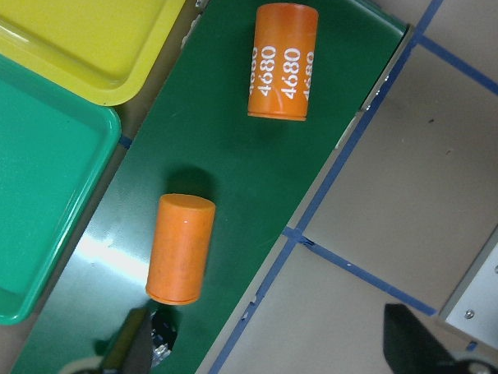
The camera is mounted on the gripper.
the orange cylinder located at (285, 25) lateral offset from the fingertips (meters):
right by 0.022
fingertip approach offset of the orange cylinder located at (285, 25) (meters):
0.125
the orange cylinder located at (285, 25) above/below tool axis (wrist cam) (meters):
up by 0.151
